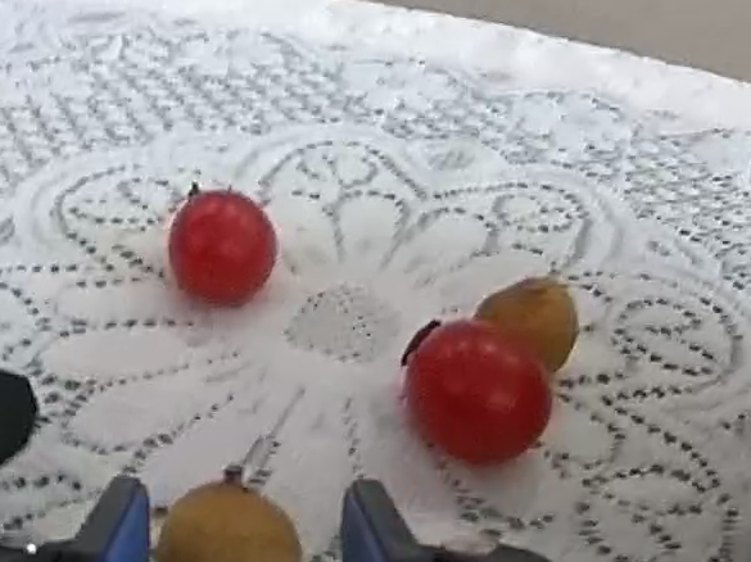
Which way should the red cherry tomato at 220,248 slide to get farther from the centre of the photo, left or right?

Left

To bring the red cherry tomato at 220,248 to the middle of the view, should the viewport pan left or right?

Left

